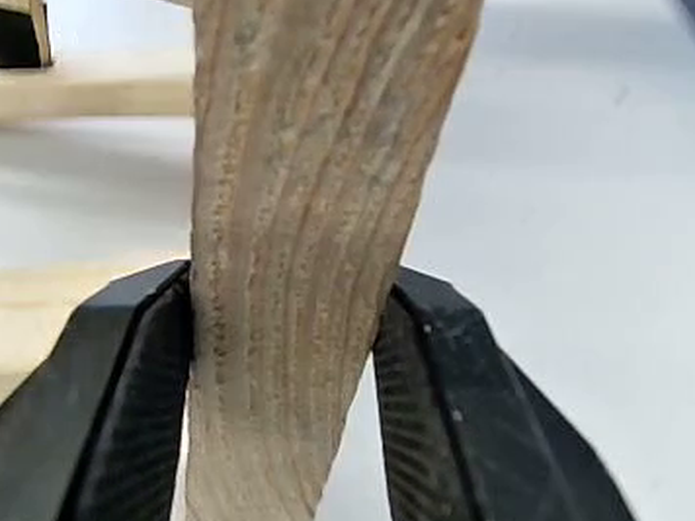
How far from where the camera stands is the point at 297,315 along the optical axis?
8.5 cm

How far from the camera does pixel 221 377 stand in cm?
9.3

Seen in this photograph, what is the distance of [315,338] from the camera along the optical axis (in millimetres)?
88

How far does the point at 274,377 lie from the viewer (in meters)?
0.093

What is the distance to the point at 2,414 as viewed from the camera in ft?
0.218

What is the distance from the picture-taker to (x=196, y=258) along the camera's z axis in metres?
0.086
